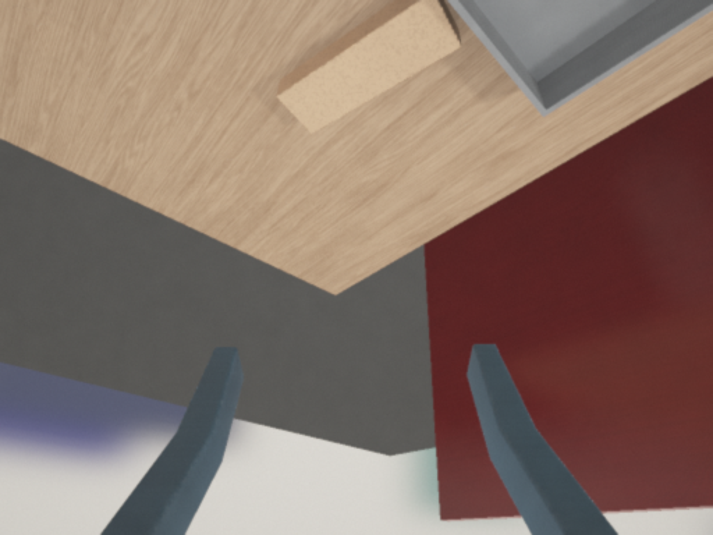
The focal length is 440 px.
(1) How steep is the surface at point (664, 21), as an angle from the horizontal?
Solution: Around 90°.
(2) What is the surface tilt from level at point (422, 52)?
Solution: Around 0°.
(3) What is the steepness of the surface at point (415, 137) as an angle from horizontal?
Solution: Around 0°.
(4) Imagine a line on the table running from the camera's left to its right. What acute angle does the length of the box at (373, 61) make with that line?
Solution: Around 35°.
